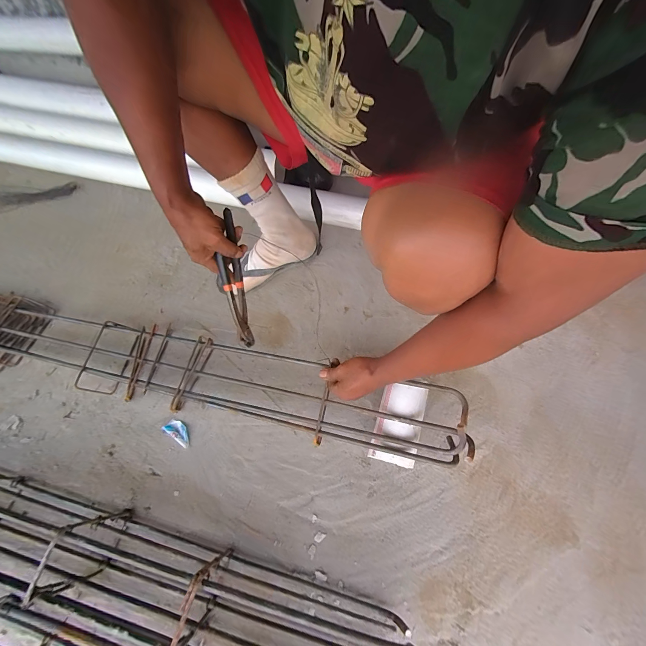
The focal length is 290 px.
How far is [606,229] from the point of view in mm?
171

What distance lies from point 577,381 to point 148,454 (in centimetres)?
86.4

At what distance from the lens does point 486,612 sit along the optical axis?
0.444m

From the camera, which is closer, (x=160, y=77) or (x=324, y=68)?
(x=324, y=68)

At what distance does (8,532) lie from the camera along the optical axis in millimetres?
500

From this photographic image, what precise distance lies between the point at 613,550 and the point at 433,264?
613mm

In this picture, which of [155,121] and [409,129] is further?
[155,121]

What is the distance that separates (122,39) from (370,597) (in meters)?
0.759

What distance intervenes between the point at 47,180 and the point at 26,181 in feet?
0.165

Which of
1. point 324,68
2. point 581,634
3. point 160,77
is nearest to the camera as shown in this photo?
point 324,68

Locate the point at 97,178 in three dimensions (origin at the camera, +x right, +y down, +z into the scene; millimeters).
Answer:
(-668, -429, 864)

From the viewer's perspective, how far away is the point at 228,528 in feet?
1.624

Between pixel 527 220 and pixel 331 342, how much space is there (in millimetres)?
460

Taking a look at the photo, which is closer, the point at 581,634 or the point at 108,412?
the point at 581,634

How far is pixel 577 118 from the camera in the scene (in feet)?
0.506

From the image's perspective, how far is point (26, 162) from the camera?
0.758 metres

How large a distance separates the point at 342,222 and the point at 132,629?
0.765 metres

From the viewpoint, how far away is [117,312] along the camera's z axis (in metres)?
0.685

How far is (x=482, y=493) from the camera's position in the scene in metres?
0.511

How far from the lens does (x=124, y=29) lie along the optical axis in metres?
0.268

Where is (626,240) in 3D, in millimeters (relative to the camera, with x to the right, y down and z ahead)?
(179, -48, 172)

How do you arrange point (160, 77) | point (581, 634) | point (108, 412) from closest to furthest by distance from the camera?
1. point (160, 77)
2. point (581, 634)
3. point (108, 412)

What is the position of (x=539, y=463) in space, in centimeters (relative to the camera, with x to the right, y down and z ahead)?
(39.2, 25.5, 52.9)
